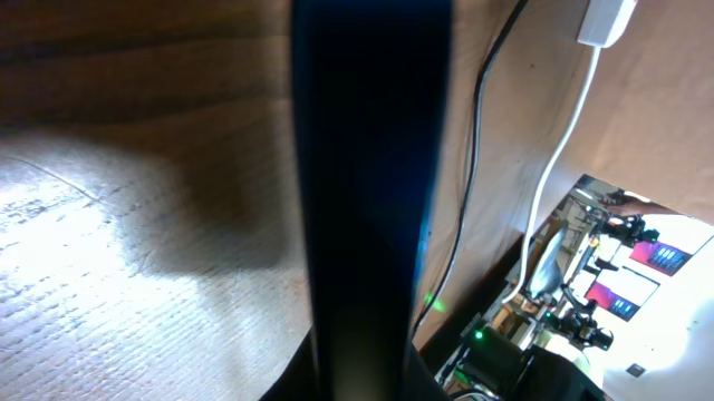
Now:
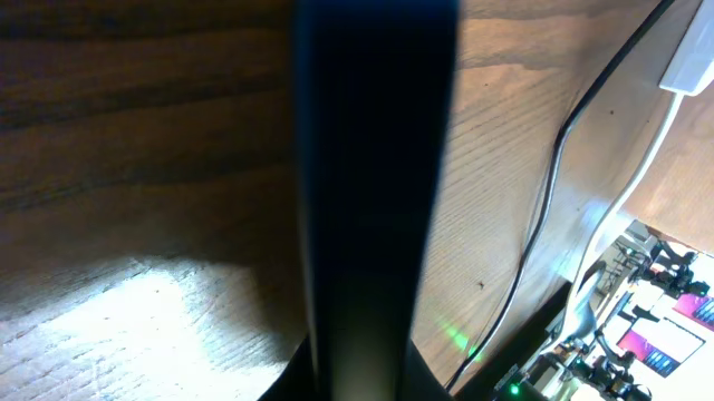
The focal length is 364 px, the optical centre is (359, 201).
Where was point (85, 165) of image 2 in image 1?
[26, 104]
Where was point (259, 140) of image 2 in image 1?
[181, 86]
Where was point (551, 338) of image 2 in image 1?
[510, 286]
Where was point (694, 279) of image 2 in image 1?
[646, 227]
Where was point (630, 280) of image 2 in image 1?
[591, 234]
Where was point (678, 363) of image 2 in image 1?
[638, 307]
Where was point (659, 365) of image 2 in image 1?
[622, 311]
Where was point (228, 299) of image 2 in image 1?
[176, 233]
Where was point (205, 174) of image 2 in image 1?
[136, 115]
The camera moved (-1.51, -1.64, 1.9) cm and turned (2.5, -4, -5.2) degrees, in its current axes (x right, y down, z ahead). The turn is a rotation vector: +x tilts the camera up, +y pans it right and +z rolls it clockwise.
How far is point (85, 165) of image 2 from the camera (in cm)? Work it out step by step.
In image 1: (26, 104)
Lens distortion: small
With the camera's turn undone = (26, 104) rotated by (-2.5, 4, 5.2) degrees = (82, 99)
Disparity in y = 99 - 165 = -66 px
Pixels from centre = 99 - 201 = -102 px
Depth = (focal length × move down - pixels from centre × move ahead) / disparity = (364 × (-1.64) - (-102) × 1.9) / (-66) = (-596.96 - (-193.8)) / (-66) = -403.16 / (-66) = 6.1 cm
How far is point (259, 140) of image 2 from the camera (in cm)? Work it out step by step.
In image 1: (181, 86)
Lens distortion: small
With the camera's turn undone = (181, 86) rotated by (-2.5, 4, 5.2) degrees = (223, 93)
Disparity in y = 93 - 140 = -47 px
Pixels from centre = 93 - 201 = -108 px
Depth = (focal length × move down - pixels from centre × move ahead) / disparity = (364 × (-1.64) - (-108) × 1.9) / (-47) = (-596.96 - (-205.2)) / (-47) = -391.76 / (-47) = 8.3 cm
